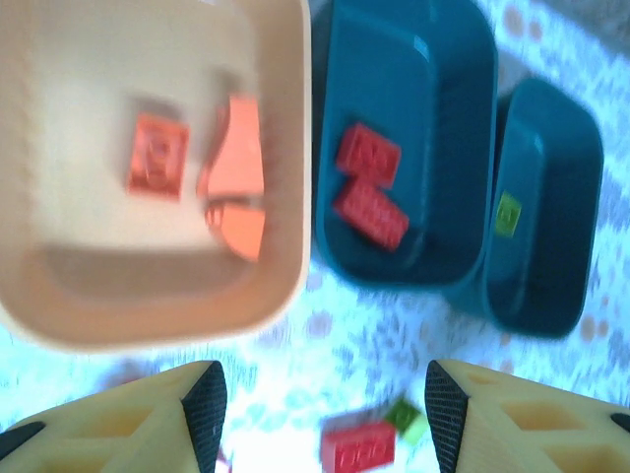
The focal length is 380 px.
The vertical direction in the picture that takes the orange tub at (110,270) to the orange lego at (160,143) is up.
to get centred horizontally in the frame, the orange lego at (160,143) needs to go right.
In order to be centred horizontally, the orange tub at (110,270) would have to be shifted to the right.
